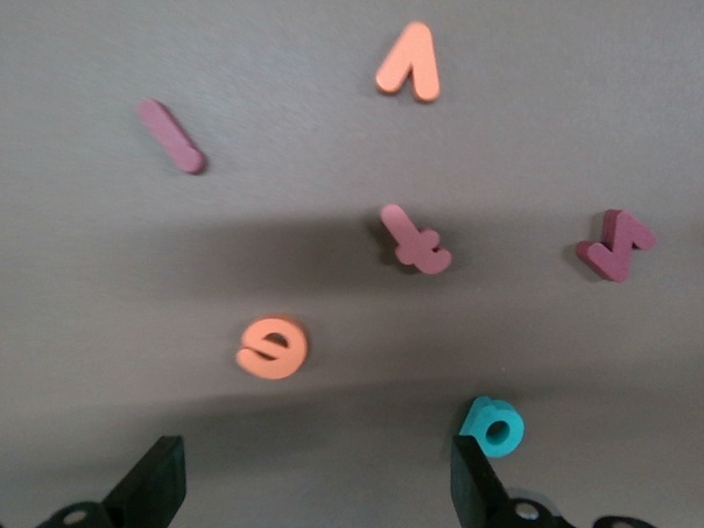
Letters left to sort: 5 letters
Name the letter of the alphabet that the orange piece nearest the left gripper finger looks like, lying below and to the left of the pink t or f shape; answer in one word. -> E
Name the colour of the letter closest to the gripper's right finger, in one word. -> Teal
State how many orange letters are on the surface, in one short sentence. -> There are two orange letters.
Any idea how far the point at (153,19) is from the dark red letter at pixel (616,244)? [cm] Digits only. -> 19.1
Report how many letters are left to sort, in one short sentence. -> There are 5 letters left to sort.
